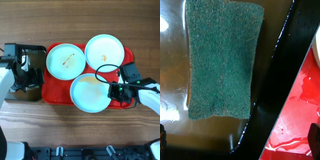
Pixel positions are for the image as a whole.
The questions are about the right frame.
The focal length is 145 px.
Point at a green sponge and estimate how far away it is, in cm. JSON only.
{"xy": [223, 58], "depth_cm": 13.4}
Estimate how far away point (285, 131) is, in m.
0.18
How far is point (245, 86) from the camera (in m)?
0.14
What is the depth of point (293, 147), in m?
0.19
